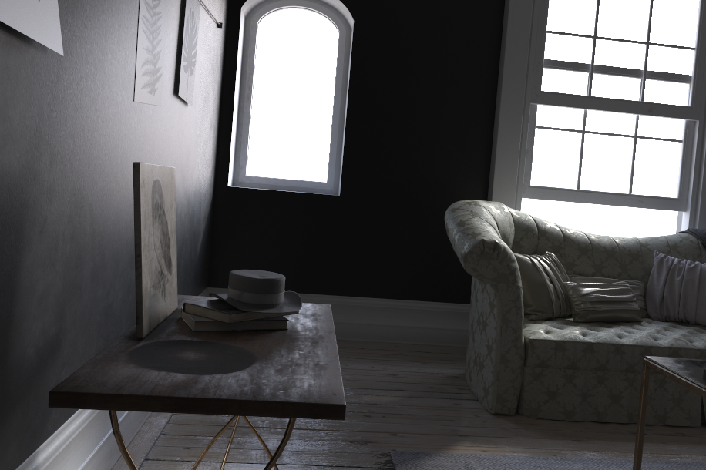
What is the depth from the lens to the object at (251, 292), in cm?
203.3
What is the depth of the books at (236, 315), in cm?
201.4
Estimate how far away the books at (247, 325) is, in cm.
199.8
